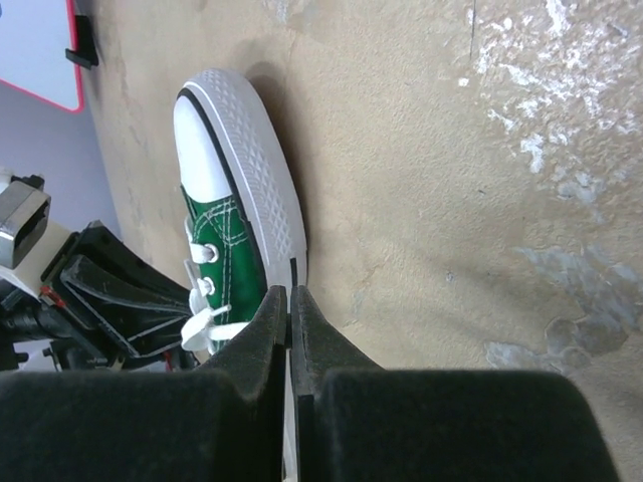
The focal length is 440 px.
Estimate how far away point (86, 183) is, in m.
0.79
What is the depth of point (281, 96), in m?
0.20
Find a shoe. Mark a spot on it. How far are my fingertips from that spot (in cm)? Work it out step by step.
Where the fingertips would meet: at (289, 292), depth ≈ 15.0 cm
Shoe: at (243, 221), depth ≈ 20.1 cm
Forward = object depth - fingertip depth = 20.1 - 15.0 = 5.1 cm
Right of the fingertips ≈ -2.2 cm
Down from the fingertips ≈ -2.8 cm
Total distance = sqrt(forward^2 + right^2 + down^2) = sqrt(5.1^2 + (-2.2)^2 + (-2.8)^2) = 6.2 cm
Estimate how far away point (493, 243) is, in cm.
12.7
